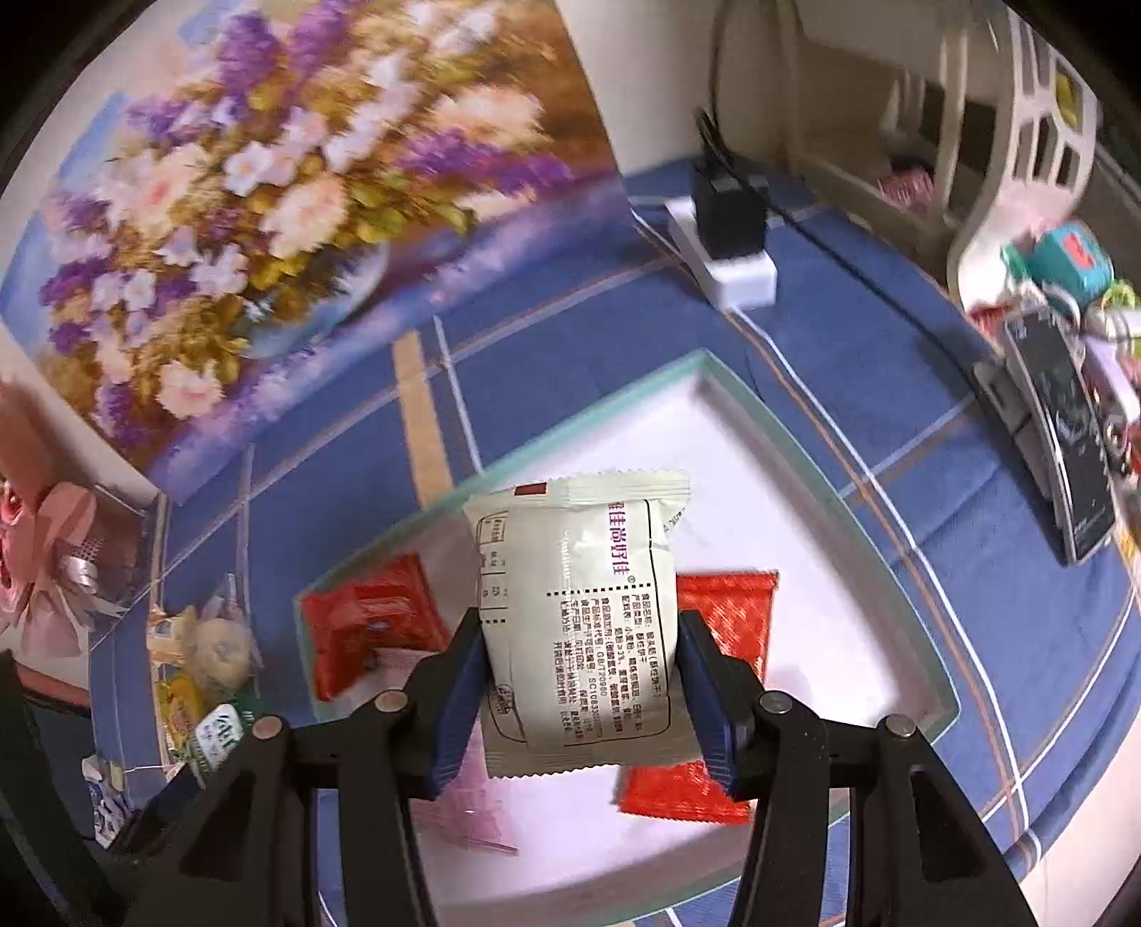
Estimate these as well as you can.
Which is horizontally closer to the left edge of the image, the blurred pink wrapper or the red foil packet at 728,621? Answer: The blurred pink wrapper.
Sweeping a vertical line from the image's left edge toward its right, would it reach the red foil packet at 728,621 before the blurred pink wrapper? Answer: No.
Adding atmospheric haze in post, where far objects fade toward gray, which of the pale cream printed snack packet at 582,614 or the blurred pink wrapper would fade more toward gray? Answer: The blurred pink wrapper.
